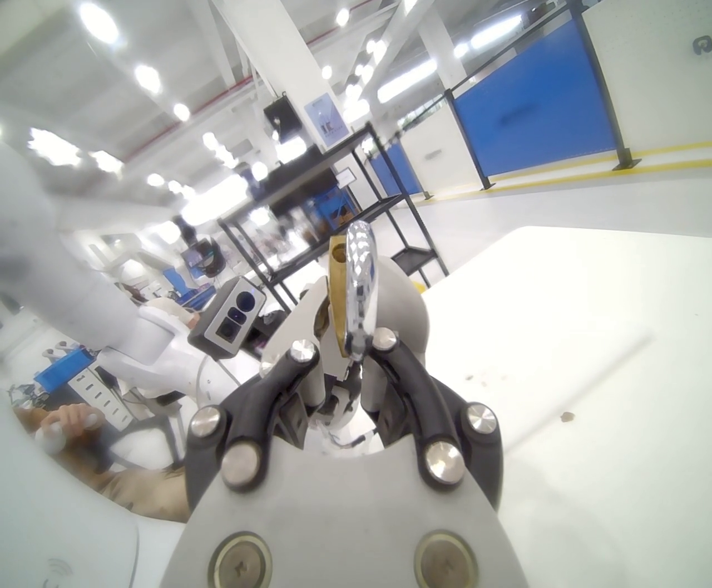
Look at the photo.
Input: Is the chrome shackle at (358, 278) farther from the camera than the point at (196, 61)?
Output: No.
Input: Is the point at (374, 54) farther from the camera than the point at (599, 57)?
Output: Yes.
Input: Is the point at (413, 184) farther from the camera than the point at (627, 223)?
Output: Yes.
